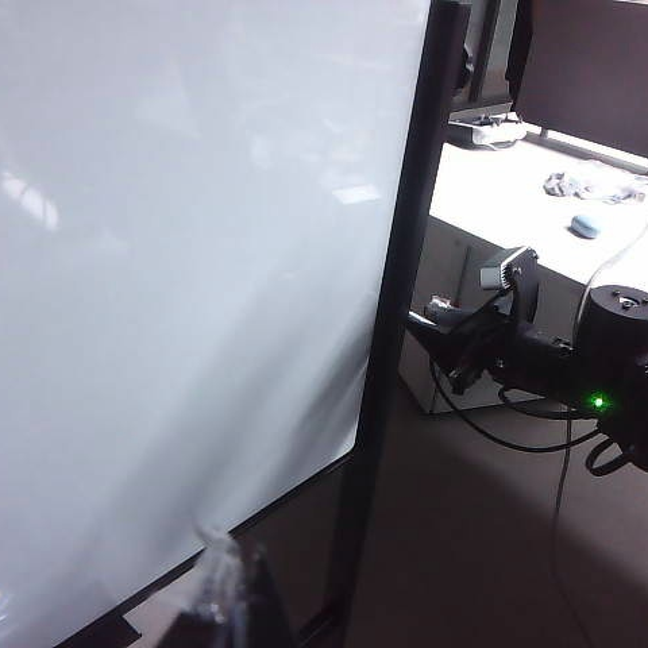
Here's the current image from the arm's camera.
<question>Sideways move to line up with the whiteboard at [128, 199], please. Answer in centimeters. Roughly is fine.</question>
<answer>left 10 centimeters</answer>
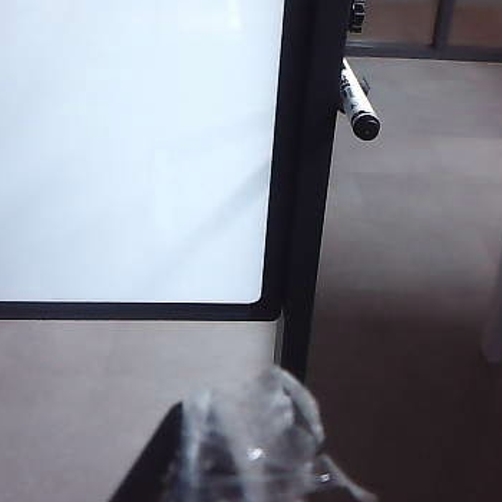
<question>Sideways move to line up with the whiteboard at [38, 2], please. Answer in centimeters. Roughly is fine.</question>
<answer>left 12 centimeters</answer>
